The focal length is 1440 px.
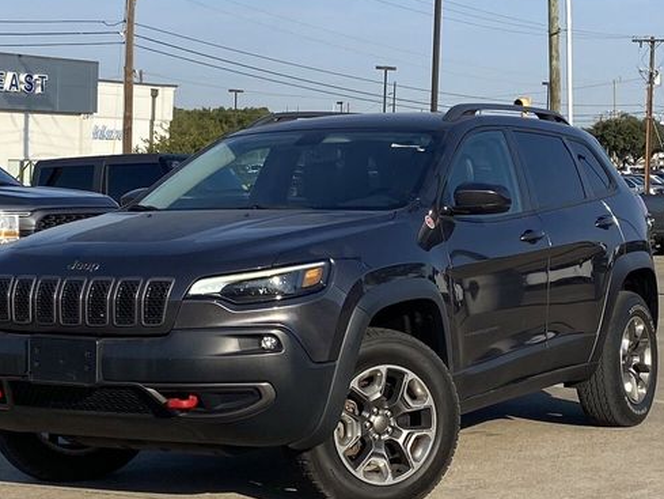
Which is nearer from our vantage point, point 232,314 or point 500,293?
point 232,314

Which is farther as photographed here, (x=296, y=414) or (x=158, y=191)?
(x=158, y=191)

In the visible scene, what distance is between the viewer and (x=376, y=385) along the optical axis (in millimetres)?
6308

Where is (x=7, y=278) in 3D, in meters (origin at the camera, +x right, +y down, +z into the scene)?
(-1.41, 0.12, 6.25)

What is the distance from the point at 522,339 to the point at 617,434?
4.61ft

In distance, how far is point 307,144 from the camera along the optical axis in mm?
7415

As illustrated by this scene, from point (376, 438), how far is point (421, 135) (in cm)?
174

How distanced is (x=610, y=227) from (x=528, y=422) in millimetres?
1328

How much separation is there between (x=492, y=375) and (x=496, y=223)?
782 mm

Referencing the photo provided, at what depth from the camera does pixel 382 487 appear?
627cm

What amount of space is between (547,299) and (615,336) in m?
0.95

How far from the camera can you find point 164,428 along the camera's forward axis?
5.89 metres

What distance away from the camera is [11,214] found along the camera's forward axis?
40.3 feet

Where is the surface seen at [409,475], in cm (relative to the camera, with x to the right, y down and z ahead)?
(34, 100, 638)

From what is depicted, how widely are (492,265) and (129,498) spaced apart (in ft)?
6.84

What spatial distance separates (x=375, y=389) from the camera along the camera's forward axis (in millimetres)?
6305

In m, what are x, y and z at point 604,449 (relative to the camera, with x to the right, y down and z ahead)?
(1.50, 1.10, 7.95)

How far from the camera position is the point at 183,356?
5.76 meters

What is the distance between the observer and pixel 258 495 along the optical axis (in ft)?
22.1

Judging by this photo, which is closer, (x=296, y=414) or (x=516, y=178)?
(x=296, y=414)

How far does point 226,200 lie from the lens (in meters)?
7.24
